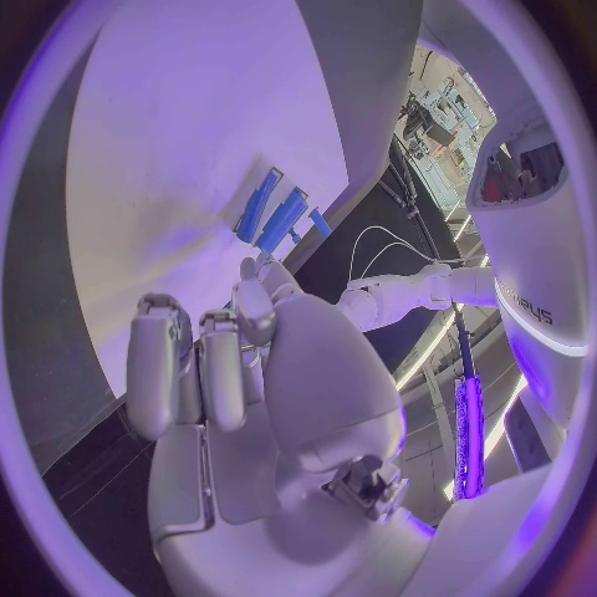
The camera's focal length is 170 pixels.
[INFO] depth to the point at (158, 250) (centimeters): 8.9
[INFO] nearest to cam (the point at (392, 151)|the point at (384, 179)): point at (392, 151)
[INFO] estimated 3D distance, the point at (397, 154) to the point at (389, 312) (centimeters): 52.7
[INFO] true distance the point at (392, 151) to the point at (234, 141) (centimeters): 72.9
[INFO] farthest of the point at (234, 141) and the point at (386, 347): point at (386, 347)
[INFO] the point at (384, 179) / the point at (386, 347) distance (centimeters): 85.3
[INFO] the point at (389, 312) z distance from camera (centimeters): 38.9
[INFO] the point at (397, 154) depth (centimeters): 50.0
